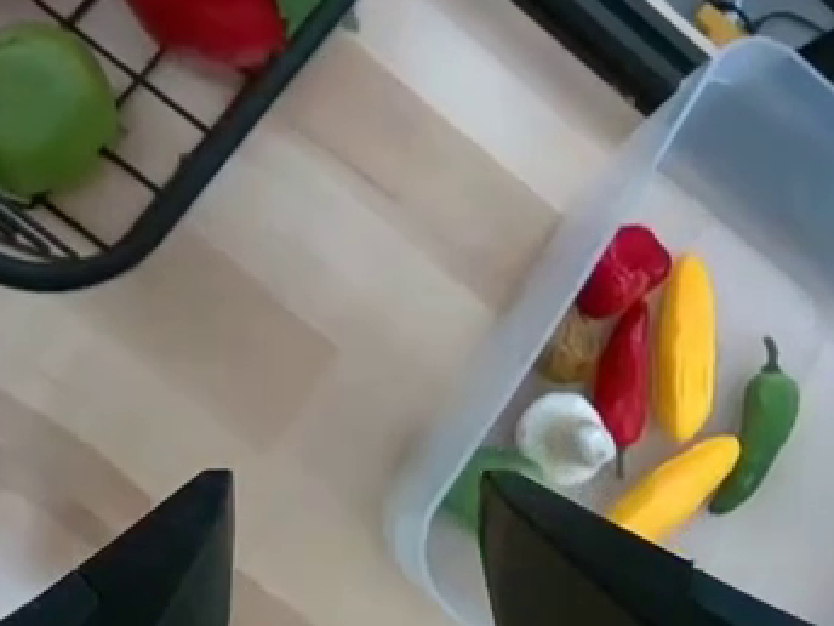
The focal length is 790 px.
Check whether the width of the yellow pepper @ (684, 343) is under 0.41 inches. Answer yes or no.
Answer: no
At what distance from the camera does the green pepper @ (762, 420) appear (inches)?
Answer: approximately 10.6 inches
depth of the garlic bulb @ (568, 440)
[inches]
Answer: approximately 9.8 inches
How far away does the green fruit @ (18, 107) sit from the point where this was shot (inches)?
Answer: approximately 8.2 inches
